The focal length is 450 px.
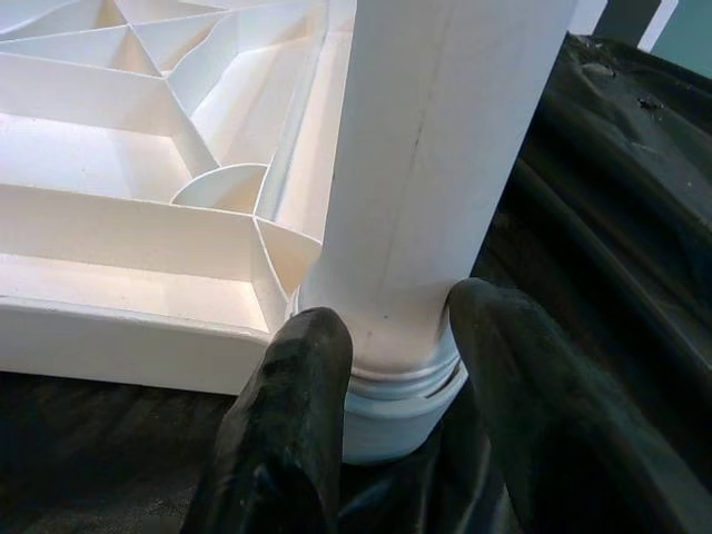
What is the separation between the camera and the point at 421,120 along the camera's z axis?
79 millimetres

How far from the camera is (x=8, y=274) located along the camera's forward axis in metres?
0.151

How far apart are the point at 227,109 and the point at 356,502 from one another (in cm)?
22.0

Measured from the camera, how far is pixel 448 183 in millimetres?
85

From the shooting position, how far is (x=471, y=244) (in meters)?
0.096

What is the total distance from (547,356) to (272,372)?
0.134ft

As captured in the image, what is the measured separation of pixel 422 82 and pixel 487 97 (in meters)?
0.012

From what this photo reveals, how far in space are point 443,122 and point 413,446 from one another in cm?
8.7

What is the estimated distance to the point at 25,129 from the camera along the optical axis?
211mm

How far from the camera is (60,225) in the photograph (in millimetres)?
147

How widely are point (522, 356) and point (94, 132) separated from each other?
23.0 cm

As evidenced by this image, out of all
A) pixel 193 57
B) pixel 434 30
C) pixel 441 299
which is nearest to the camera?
pixel 434 30

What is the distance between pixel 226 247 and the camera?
0.512 feet

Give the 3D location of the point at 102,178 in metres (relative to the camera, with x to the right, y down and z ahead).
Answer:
(-0.113, -0.038, 0.199)

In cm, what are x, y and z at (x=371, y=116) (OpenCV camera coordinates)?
(0.2, -2.6, 8.0)

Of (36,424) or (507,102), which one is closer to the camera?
(507,102)

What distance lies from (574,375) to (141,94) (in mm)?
222

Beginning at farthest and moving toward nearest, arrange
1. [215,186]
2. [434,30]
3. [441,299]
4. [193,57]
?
[193,57]
[215,186]
[441,299]
[434,30]

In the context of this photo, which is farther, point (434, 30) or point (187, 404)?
point (187, 404)

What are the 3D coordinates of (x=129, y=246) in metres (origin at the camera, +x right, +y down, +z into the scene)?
(-0.078, -0.006, 0.154)

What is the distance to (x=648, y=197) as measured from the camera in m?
0.265

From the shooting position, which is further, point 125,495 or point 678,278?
point 678,278

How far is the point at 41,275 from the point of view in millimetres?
153
